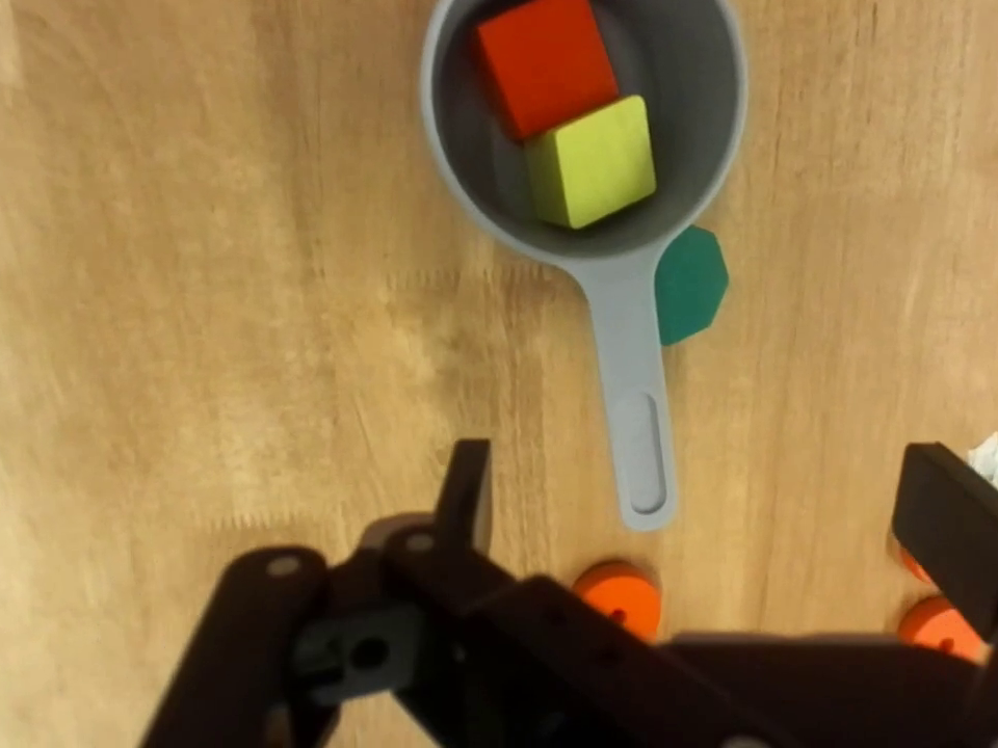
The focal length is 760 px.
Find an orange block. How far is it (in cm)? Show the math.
Position in the image: (541, 50)
Edges: (487, 86), (602, 40)
Apparent size = sqrt((602 - 487)^2 + (86 - 40)^2) = 124 px
True size: about 3.5 cm
Distance = focal length * true size / apparent size = 760 * 3.5 / 124 = 21.5 cm
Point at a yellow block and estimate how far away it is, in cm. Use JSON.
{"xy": [592, 157], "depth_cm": 21.6}
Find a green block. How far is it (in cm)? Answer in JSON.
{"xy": [693, 271], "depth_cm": 23.0}
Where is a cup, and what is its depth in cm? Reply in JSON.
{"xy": [670, 37], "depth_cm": 23.5}
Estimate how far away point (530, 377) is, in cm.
27.3
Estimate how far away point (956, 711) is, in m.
0.080
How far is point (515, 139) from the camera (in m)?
0.227
